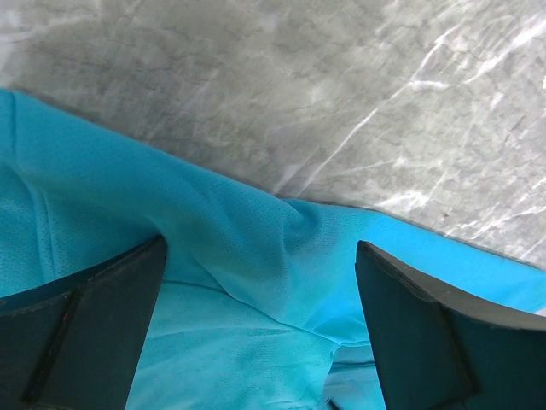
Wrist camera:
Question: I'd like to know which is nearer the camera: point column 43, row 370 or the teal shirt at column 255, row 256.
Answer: point column 43, row 370

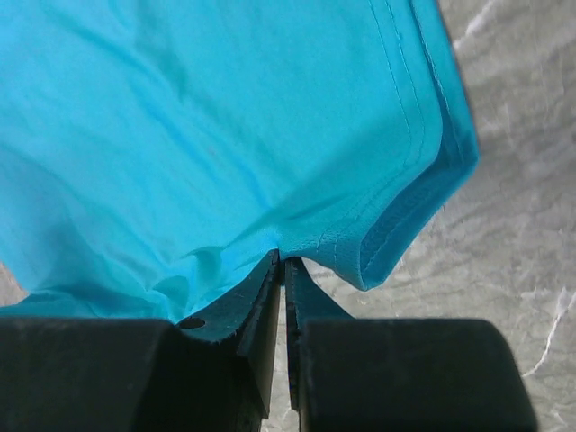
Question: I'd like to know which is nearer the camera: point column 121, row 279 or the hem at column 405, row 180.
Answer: hem at column 405, row 180

